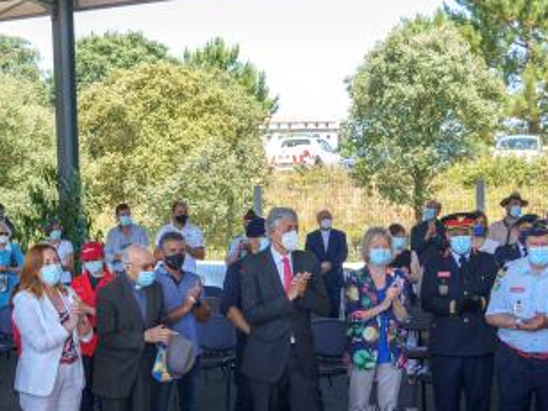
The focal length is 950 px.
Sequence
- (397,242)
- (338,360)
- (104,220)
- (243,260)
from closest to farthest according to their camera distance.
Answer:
1. (243,260)
2. (338,360)
3. (397,242)
4. (104,220)

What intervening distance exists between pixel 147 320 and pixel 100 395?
0.61 meters

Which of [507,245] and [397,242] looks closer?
[507,245]

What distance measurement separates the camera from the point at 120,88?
27.6 m

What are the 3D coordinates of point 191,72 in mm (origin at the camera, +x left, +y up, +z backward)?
(2424, 3843, -28032)

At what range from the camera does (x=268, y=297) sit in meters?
6.03

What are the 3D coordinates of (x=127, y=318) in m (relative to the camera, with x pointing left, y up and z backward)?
(0.94, -0.73, -6.01)

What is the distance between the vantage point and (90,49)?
51658 mm

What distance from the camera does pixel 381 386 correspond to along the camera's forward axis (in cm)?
701

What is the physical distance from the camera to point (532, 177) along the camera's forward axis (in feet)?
74.0

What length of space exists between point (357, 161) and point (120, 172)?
24.2 ft

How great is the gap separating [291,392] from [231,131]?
21734 mm

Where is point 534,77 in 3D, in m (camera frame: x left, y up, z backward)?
(-7.38, 3.59, -29.02)

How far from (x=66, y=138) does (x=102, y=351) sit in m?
7.95

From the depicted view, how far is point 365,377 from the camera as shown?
6.98 meters

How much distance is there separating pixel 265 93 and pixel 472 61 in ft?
99.3

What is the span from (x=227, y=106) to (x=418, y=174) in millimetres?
7061

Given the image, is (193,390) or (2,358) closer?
(193,390)

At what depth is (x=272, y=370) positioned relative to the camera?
6.06 m

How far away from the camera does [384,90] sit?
23.4 meters

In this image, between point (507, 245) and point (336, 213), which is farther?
point (336, 213)

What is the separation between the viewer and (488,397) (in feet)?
22.7

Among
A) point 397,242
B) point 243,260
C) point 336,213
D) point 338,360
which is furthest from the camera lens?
point 336,213
